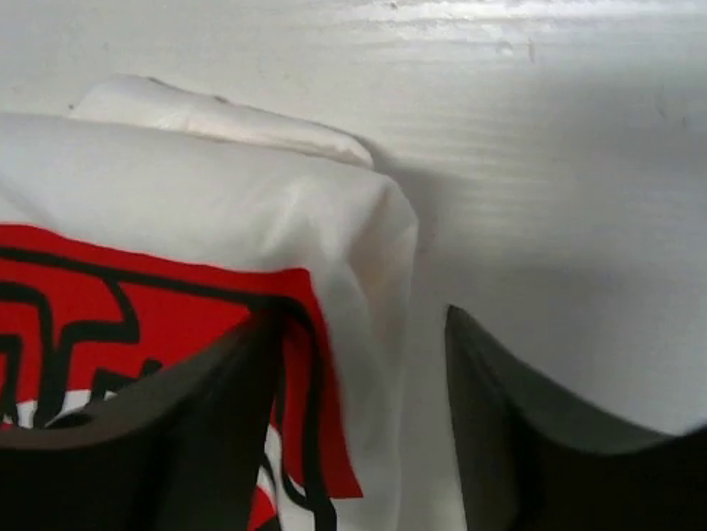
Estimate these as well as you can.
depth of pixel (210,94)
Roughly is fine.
17 cm
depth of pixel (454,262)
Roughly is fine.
16 cm
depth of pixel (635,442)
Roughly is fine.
6 cm
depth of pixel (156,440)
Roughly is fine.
7 cm
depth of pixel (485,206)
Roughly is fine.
16 cm
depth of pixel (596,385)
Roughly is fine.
16 cm
